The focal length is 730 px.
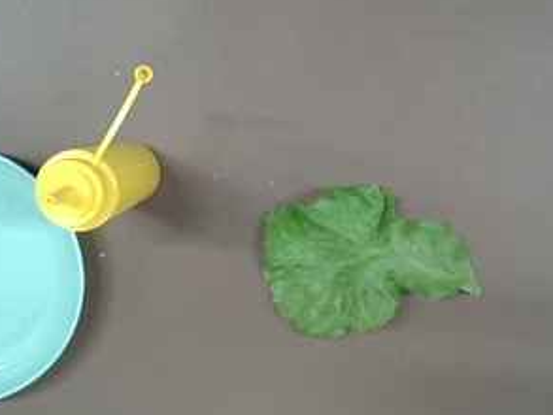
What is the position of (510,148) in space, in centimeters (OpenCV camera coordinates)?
(18.0, -4.6, 55.3)

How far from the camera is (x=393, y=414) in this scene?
58.0 cm

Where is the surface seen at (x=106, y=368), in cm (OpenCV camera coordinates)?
(-13.3, 12.7, 58.2)

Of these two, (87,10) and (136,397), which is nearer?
(87,10)

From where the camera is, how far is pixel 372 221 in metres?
0.55

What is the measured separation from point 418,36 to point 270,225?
7.10 inches

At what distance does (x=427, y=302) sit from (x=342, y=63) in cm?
19.7

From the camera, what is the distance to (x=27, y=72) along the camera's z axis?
555mm

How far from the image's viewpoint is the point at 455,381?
1.889 feet

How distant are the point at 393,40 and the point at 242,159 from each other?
0.14m

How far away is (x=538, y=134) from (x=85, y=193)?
341mm

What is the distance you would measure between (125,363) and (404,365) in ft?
0.72

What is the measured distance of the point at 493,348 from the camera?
572 mm

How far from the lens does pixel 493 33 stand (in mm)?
543

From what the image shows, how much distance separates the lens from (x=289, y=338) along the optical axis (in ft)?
1.89

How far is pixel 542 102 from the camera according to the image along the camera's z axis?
1.797 feet

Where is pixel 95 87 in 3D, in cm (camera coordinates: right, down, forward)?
(-13.6, -9.0, 55.5)

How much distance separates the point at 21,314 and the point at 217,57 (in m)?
0.25

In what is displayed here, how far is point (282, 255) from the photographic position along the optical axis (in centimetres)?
55.3
